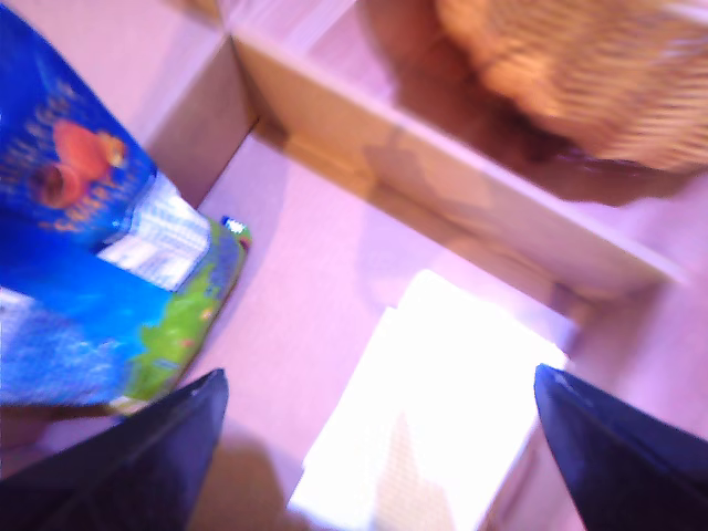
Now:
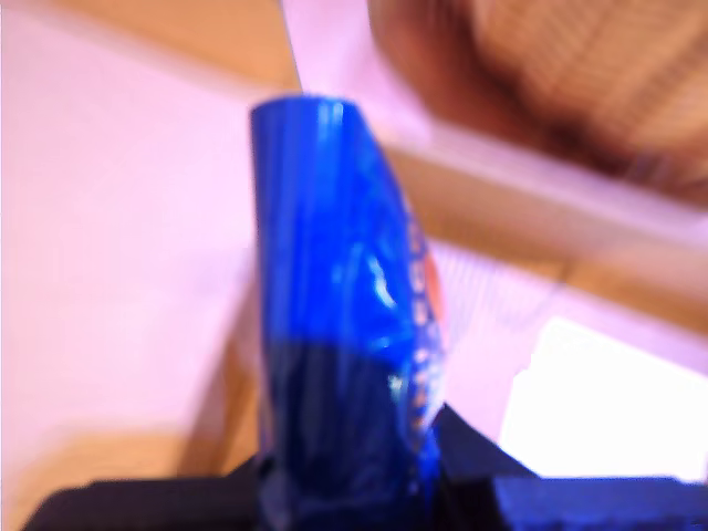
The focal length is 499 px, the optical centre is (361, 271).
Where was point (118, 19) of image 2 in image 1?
out of view
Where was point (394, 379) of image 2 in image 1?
moved
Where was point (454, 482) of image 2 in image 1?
on the gripper
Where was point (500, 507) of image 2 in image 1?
on the gripper
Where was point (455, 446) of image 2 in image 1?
on the gripper
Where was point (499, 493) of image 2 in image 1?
on the gripper
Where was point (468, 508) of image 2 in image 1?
on the gripper
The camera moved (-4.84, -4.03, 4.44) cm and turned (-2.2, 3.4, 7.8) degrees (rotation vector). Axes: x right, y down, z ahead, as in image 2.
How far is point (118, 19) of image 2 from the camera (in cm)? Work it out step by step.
Match in image 1: out of view, so can't triangulate
Estimated depth ≈ 24.5 cm
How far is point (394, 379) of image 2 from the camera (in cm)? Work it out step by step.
Match in image 1: it moved, so can't triangulate
Estimated depth ≈ 5.9 cm
